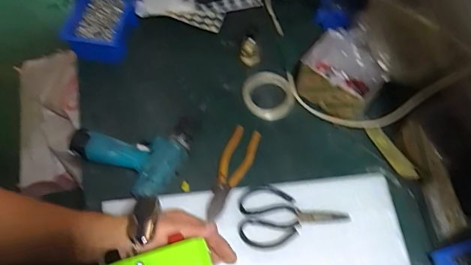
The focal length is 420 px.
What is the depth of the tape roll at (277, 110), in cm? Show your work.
Opposite edges: (242, 97), (294, 97)
Physical size parallel to the image plane ≈ 10.3 cm
Apparent size = 294 - 242 = 52 px
Distance = focal length × physical size / apparent size = 420 × 10.3 / 52 = 83.2 cm
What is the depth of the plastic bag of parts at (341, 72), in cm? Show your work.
Opposite edges: (360, 28), (310, 102)
Physical size parallel to the image plane ≈ 16.9 cm
Apparent size = √((360 - 310)² + (102 - 28)²) = 89 px
Distance = focal length × physical size / apparent size = 420 × 16.9 / 89 = 79.8 cm
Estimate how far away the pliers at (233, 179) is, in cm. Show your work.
Opposite edges: (254, 130), (209, 221)
Physical size parallel to the image plane ≈ 18.5 cm
Apparent size = √((254 - 209)² + (221 - 130)²) = 102 px
Distance = focal length × physical size / apparent size = 420 × 18.5 / 102 = 76.2 cm
